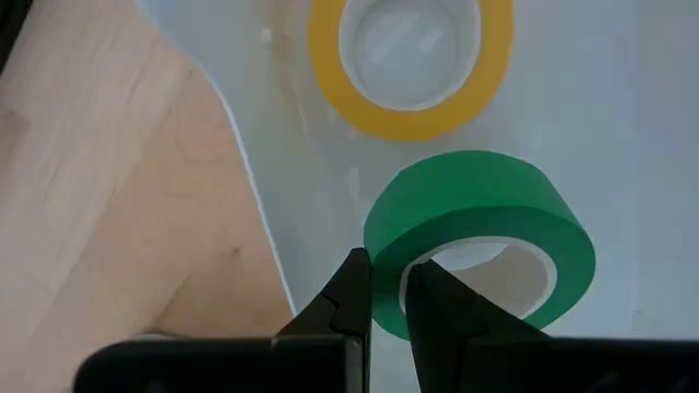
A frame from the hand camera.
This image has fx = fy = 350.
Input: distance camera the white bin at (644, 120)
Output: Around 126 millimetres.
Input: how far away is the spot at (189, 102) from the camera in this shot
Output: About 140 millimetres from the camera.
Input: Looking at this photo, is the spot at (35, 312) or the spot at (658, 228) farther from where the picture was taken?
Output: The spot at (35, 312), by depth.
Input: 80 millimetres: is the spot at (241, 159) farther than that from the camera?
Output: Yes.
